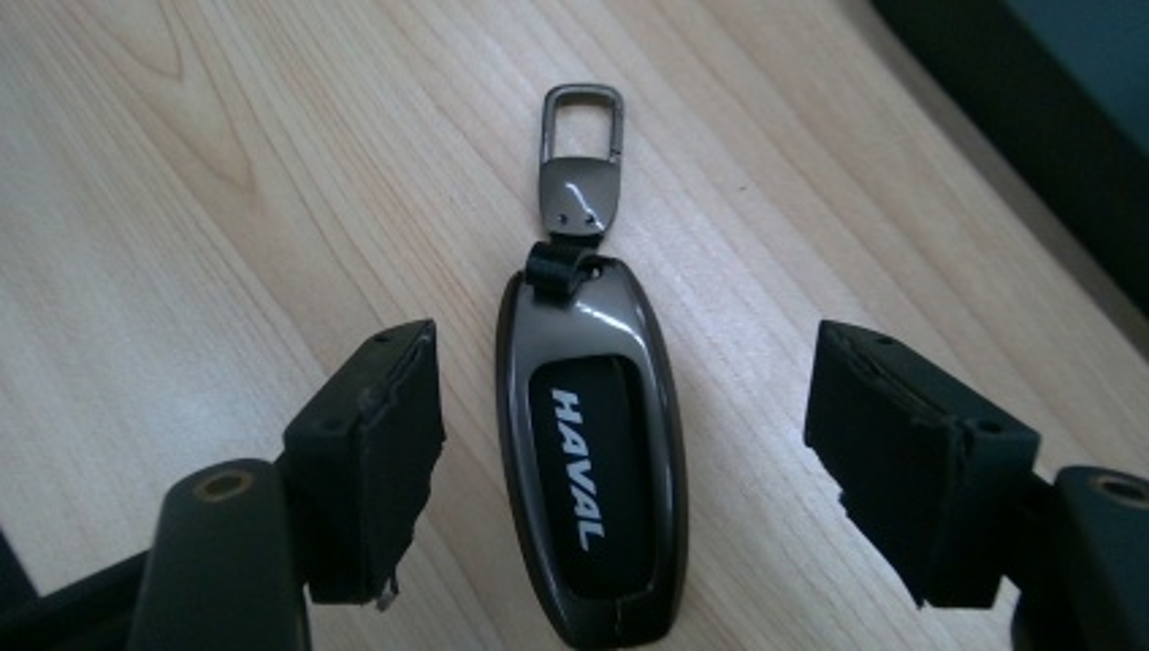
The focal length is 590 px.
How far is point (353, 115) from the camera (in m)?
0.160
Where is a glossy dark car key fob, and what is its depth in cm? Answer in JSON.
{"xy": [589, 408], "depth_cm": 13.1}
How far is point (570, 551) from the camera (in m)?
0.128
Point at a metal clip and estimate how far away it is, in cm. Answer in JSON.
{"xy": [581, 180], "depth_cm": 14.7}
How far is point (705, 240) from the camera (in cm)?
15.4
